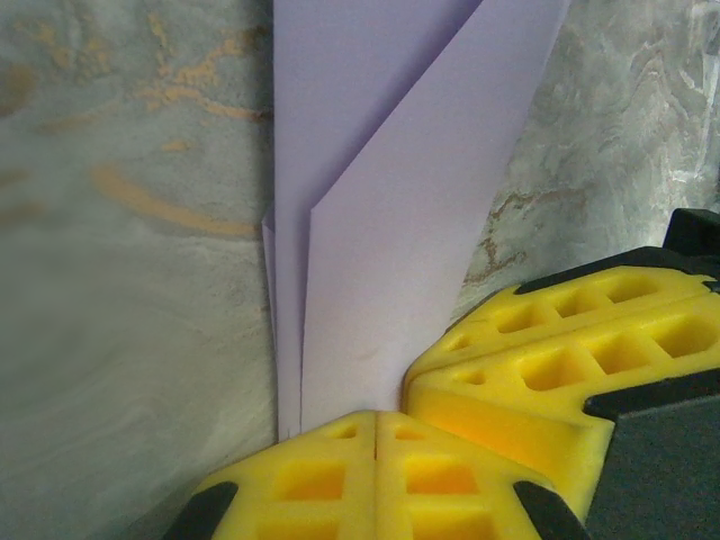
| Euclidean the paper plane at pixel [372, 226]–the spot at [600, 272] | 6.0 cm |
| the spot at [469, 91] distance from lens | 9.2 cm |
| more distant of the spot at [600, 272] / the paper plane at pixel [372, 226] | the spot at [600, 272] |
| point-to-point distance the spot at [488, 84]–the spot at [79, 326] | 8.9 cm |
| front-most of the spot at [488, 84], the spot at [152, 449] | the spot at [152, 449] |
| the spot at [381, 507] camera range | 5.7 cm |
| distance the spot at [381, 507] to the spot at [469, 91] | 7.9 cm |
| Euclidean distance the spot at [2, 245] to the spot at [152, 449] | 3.4 cm |
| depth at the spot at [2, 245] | 4.7 cm |
